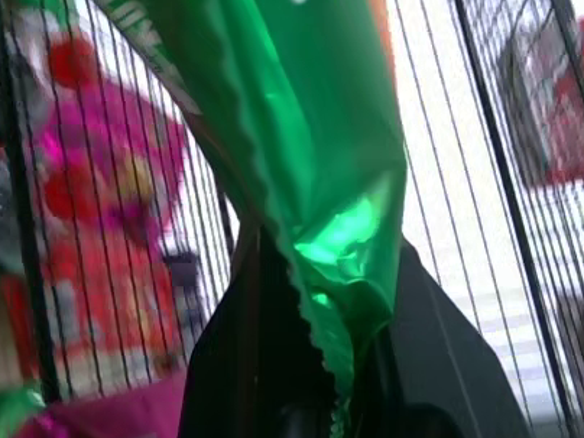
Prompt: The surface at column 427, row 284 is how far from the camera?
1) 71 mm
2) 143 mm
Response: 1)

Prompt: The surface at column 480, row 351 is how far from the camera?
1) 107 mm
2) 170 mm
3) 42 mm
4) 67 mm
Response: 4)

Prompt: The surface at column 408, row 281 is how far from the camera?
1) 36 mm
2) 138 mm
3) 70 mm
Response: 3)

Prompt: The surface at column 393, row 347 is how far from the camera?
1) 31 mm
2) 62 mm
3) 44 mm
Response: 2)

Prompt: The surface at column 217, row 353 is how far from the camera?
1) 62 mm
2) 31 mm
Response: 1)

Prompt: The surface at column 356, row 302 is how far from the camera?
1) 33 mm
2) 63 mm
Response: 2)

